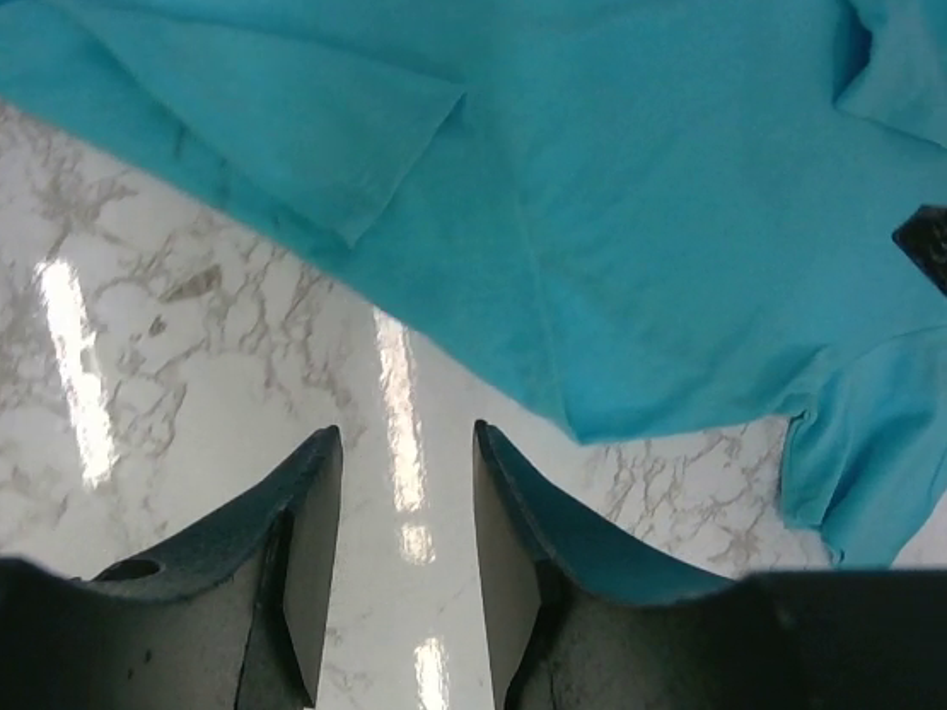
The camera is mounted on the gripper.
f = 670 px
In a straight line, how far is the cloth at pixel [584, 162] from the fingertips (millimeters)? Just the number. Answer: 194
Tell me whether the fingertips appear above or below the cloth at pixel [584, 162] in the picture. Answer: below
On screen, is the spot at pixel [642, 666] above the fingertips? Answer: no
